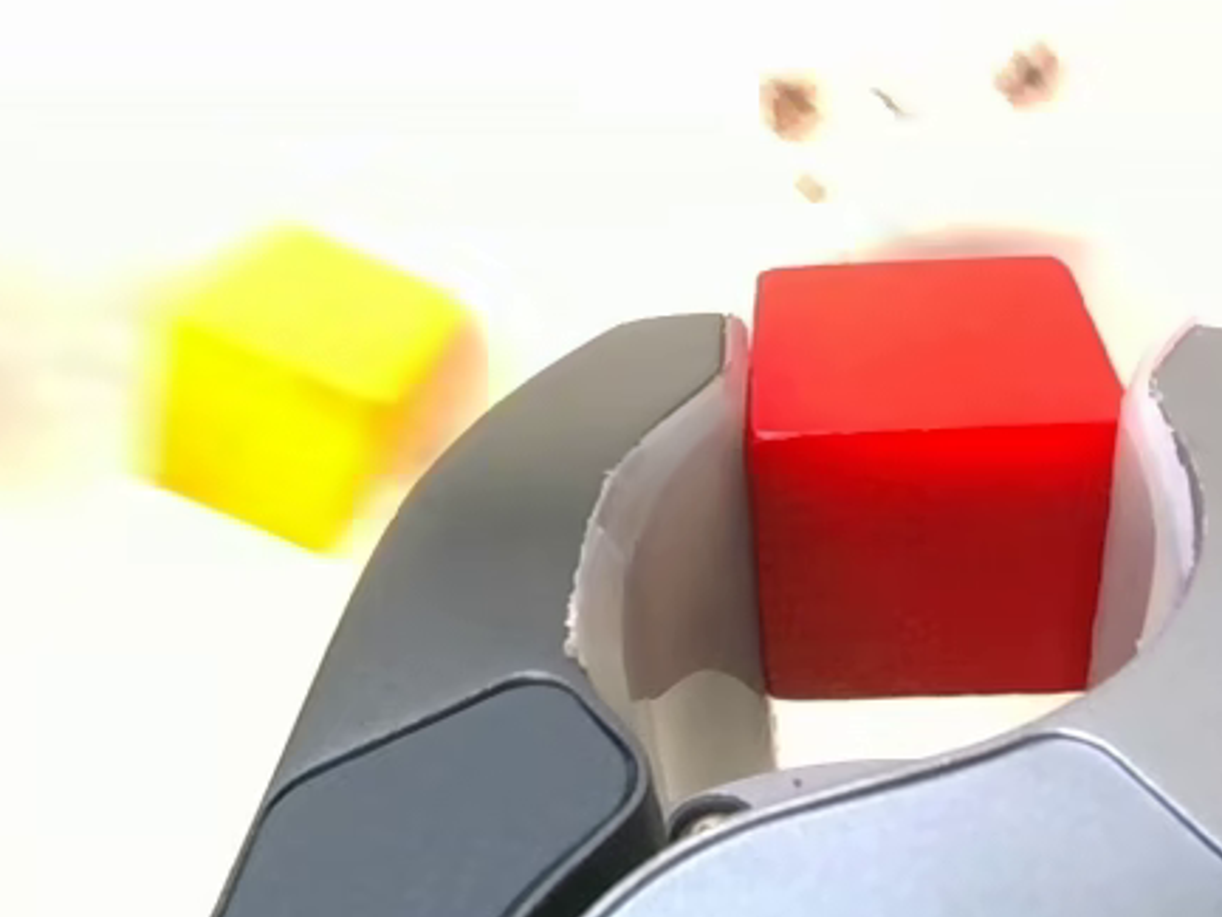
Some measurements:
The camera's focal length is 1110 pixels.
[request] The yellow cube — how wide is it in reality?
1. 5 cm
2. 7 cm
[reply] 1.
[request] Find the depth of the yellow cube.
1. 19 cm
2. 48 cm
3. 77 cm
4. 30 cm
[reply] 1.
